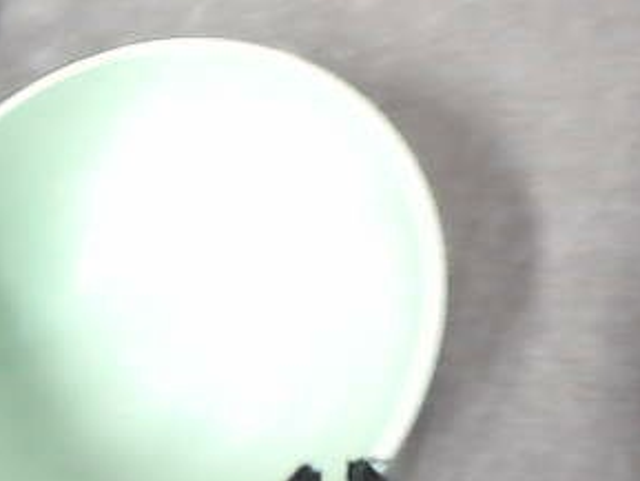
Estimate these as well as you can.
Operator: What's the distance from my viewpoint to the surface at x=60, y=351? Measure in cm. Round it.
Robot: 29cm.
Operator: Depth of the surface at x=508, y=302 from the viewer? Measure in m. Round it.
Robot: 0.26m.
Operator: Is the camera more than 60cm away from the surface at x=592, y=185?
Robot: Nope.
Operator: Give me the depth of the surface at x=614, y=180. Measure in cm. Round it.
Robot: 27cm.
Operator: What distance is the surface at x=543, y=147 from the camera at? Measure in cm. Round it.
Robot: 28cm.
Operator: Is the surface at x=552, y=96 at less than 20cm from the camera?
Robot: Nope.
